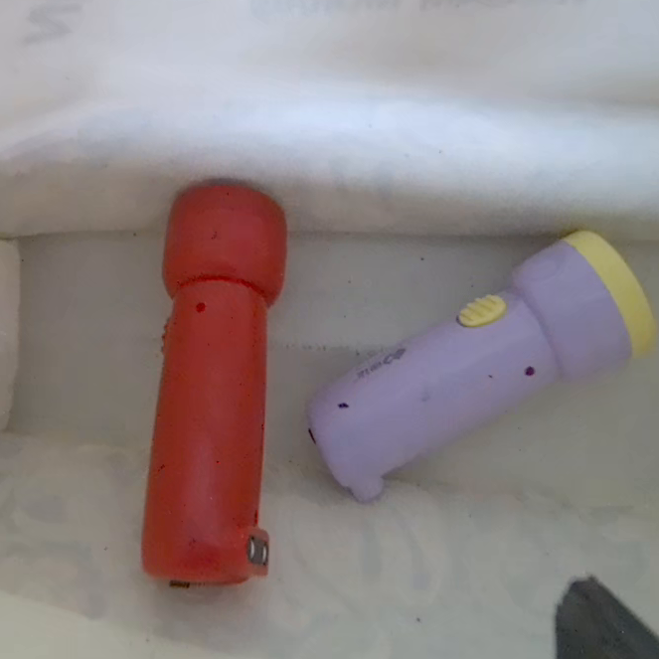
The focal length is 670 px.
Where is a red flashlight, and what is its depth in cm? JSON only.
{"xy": [213, 396], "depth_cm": 21.4}
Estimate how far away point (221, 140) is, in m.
0.216
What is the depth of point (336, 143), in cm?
21.6
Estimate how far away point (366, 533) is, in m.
0.233
